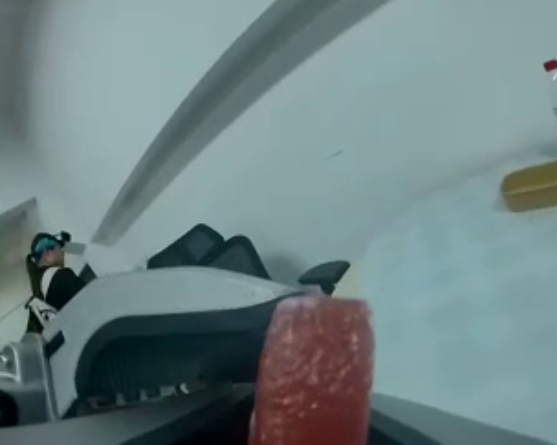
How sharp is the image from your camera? Somewhat soft and blurry
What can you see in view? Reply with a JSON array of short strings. ["reddish, rounded block-like piece close to the camera", "white and black frame", "yellow-brown block", "part of an object with a red top", "person with gear on their head", "black chair-like shapes", "pale surface", "pale wall"]
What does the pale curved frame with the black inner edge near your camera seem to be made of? Probably plastic
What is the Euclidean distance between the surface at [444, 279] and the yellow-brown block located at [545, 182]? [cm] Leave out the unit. 31.4
